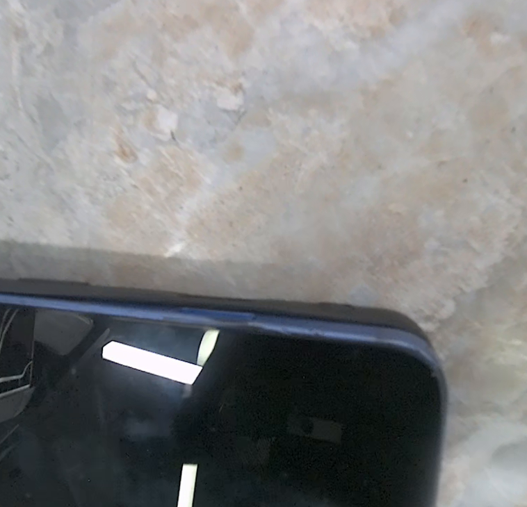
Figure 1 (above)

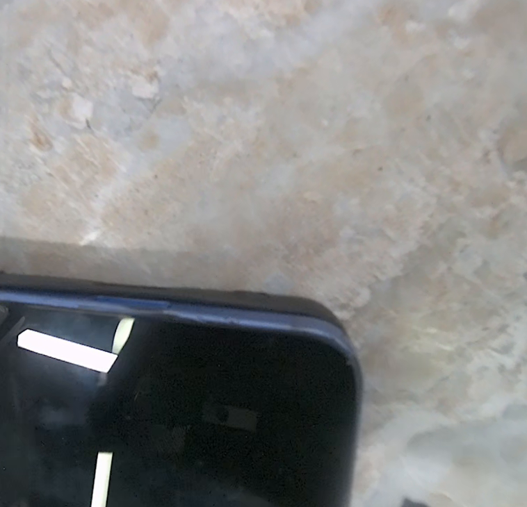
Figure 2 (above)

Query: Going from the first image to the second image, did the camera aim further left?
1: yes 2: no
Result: 2
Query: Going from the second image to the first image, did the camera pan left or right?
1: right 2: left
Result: 2
